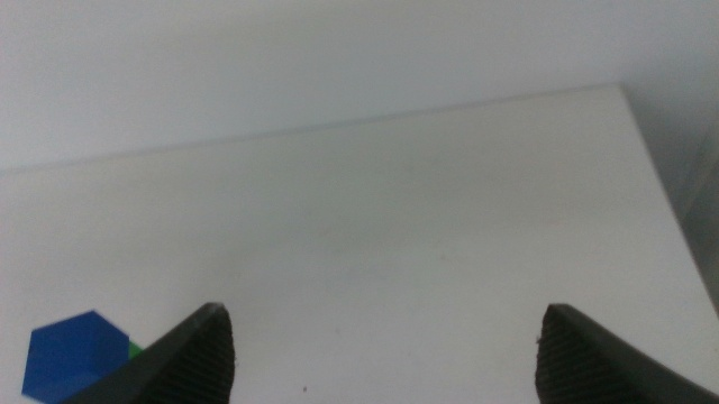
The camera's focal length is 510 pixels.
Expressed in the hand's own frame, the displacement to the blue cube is two hundred eighteen millimetres to the left, one hundred sixty-six millimetres down and two hundred thirteen millimetres forward.
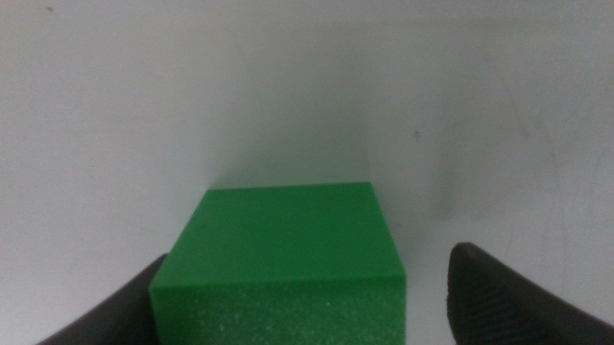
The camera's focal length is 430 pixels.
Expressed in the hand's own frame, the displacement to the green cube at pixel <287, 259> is nine millimetres to the left, twenty millimetres up and twenty-one millimetres back.
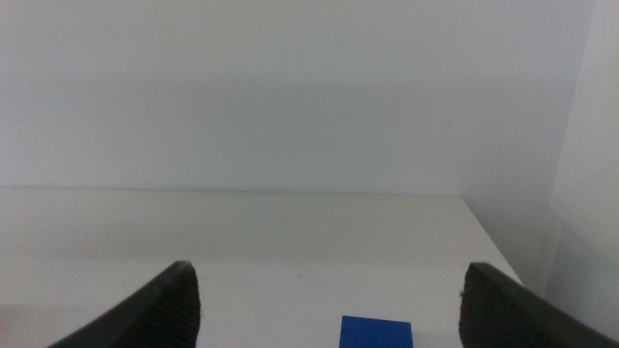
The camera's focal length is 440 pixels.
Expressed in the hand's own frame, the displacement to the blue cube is forty-five millimetres to the right, one hundred fifty millimetres down and one hundred sixty-seven millimetres forward.
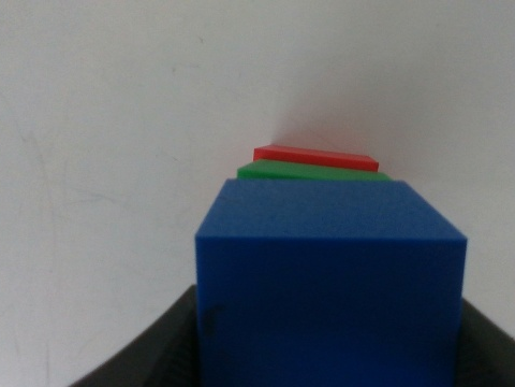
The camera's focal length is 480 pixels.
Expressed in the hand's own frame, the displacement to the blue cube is zero millimetres to the right, twenty-eight millimetres up and twenty-six millimetres back.
